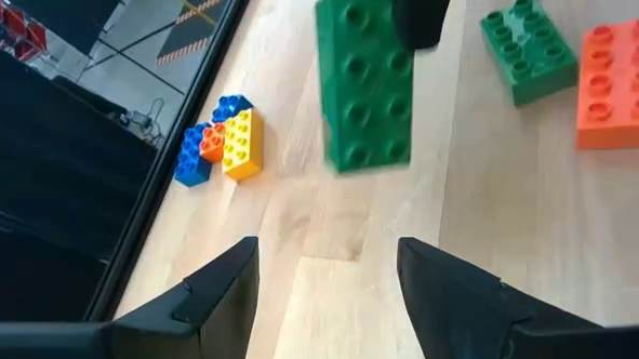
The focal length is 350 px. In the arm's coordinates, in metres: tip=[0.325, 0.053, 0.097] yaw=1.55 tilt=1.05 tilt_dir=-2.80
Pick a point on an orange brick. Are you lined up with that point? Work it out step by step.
Orange brick: pixel (609, 80)
Spot straight below the gripper: (421, 330)
Gap right in the image ≈ 0.115 m
Gap up in the image ≈ 0.094 m
Image right, in the arm's axes = (cos(yaw), sin(yaw)) = (cos(1.55), sin(1.55)) = (0.021, 1.000)
Image up, in the arm's axes = (-sin(yaw), cos(yaw)) = (-1.000, 0.021)
Move = gap right × image right + gap up × image up = 0.115 × (0.021, 1.000) + 0.094 × (-1.000, 0.021) = (-0.092, 0.117) m
New position = tip + move = (0.325, 0.053) + (-0.092, 0.117) = (0.233, 0.170) m
Length of the move = √((-0.092)² + 0.117²) = 0.149 m
Lined up (within 0.02 m)? 0.149 ≥ 0.02, so no
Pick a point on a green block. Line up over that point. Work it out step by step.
Green block: pixel (365, 61)
Spot straight below the gripper: (421, 330)
Gap right in the image ≈ 0.027 m (as if seen from straight overhead; perspective puts the point's pixel left of the landing spot)
Gap up in the image ≈ 0.061 m
Image right, in the arm's axes = (cos(yaw), sin(yaw)) = (cos(1.55), sin(1.55)) = (0.021, 1.000)
Image up, in the arm's axes = (-sin(yaw), cos(yaw)) = (-1.000, 0.021)
Move = gap right × image right + gap up × image up = 0.027 × (0.021, 1.000) + 0.061 × (-1.000, 0.021) = (-0.060, 0.028) m
New position = tip + move = (0.325, 0.053) + (-0.060, 0.028) = (0.265, 0.081) m
Length of the move = √((-0.060)² + 0.028²) = 0.066 m
Lined up already (within 0.02 m)? 0.066 ≥ 0.02, so no
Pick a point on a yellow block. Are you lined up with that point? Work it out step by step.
Yellow block: pixel (243, 146)
Spot straight below the gripper: (421, 330)
Gap right in the image ≈ -0.120 m
Gap up in the image ≈ 0.170 m
Image right, in the arm's axes = (cos(yaw), sin(yaw)) = (cos(1.55), sin(1.55)) = (0.021, 1.000)
Image up, in the arm's axes = (-sin(yaw), cos(yaw)) = (-1.000, 0.021)
Move = gap right × image right + gap up × image up = -0.120 × (0.021, 1.000) + 0.170 × (-1.000, 0.021) = (-0.173, -0.116) m
New position = tip + move = (0.325, 0.053) + (-0.173, -0.116) = (0.152, -0.063) m
Length of the move = √((-0.173)² + (-0.116)²) = 0.208 m
Lined up (within 0.02 m)? 0.208 ≥ 0.02, so no
